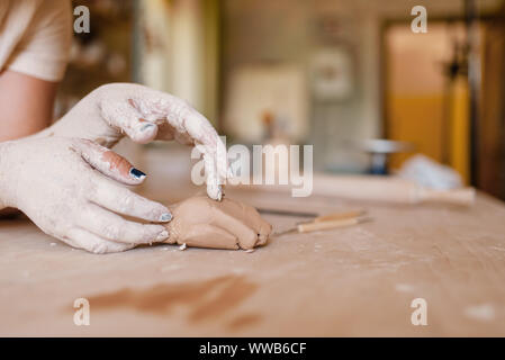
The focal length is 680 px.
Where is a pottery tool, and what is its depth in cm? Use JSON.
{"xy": [379, 190], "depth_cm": 120.1}
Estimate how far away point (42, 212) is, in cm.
73.9
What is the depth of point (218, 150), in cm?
79.1
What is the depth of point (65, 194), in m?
0.729
